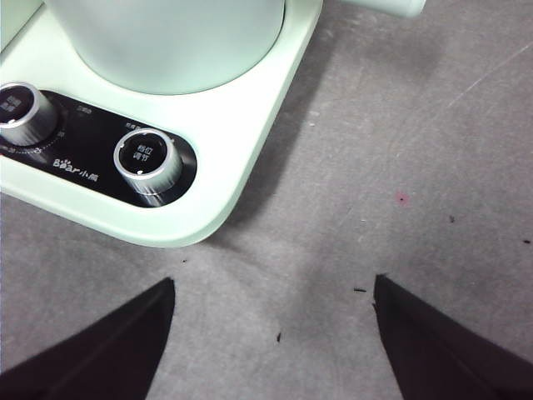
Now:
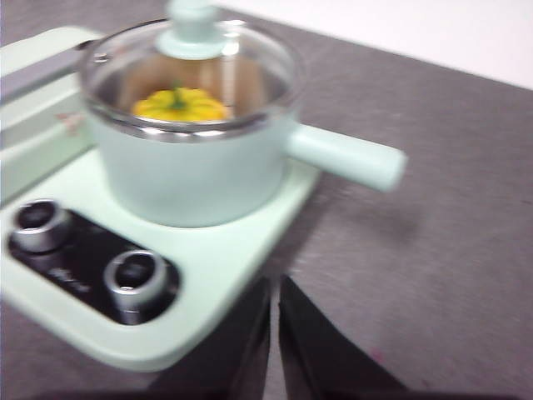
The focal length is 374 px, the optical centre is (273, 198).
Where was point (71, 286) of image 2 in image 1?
[78, 176]
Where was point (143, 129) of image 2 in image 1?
out of view
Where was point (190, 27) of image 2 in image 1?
out of view
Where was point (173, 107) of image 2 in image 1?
out of view
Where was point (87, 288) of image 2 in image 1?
[96, 177]
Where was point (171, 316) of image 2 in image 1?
[196, 191]
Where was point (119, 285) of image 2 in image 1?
[133, 170]
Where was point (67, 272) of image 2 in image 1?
[67, 162]
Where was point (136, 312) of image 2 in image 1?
[159, 194]
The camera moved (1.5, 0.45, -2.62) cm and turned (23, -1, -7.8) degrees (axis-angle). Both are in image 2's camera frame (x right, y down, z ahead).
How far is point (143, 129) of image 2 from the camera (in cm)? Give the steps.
Match in image 1: out of view, so can't triangulate
Depth by eye ≈ 22.2 cm
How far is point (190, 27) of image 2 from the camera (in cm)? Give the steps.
Match in image 1: out of view, so can't triangulate
Depth by eye ≈ 24.0 cm
